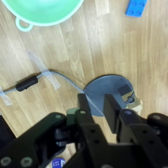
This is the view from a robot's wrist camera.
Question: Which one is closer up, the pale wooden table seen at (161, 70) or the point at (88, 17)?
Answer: point at (88, 17)

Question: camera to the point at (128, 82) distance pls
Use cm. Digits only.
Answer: 46.9

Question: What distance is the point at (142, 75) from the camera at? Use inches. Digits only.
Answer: 18.8

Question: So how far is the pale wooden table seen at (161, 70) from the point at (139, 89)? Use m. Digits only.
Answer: 0.076

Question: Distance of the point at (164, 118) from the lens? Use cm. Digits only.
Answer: 12.5

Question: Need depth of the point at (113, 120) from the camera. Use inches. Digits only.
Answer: 5.8

